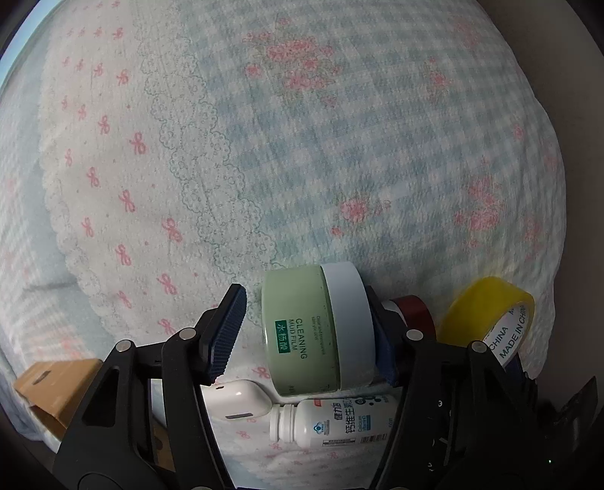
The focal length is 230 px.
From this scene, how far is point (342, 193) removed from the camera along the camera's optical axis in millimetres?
124

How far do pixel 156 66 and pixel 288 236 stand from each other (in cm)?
14.5

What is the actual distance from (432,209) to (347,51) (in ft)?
0.364

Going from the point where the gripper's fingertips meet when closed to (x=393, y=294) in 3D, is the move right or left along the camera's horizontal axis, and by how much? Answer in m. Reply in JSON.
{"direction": "right", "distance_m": 0.060}

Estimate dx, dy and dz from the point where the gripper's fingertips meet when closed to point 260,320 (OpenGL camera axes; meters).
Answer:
(-0.026, -0.023, -0.009)

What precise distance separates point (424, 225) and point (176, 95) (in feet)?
0.564

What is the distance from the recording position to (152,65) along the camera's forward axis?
10.1 centimetres

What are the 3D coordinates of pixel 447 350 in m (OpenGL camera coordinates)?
(0.053, -0.044, -0.064)

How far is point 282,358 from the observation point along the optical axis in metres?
0.081

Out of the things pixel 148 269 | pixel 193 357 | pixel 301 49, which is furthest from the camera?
pixel 148 269

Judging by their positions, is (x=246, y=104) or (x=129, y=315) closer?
(x=246, y=104)

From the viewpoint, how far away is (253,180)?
0.121 meters

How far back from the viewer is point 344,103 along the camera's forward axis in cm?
11.4

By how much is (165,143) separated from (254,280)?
0.326 ft

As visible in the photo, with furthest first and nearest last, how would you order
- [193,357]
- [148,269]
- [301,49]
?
[148,269] > [301,49] > [193,357]

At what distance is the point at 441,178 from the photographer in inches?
4.88

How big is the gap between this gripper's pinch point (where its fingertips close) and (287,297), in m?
0.039

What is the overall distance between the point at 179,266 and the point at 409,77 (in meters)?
0.188

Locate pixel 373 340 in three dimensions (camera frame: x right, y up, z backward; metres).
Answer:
(0.029, -0.044, -0.083)

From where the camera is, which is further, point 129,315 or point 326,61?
point 129,315

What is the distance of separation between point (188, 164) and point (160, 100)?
5.0 centimetres

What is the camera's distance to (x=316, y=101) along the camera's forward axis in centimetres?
11.4

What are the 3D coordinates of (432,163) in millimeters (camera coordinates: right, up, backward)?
(81, 42, -122)

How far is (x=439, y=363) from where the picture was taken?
2.26 inches

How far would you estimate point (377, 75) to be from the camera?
0.364ft

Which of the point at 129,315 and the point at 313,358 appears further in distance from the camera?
the point at 129,315

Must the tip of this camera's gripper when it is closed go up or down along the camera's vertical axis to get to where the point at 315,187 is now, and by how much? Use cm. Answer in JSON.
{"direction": "up", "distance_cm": 5.8}
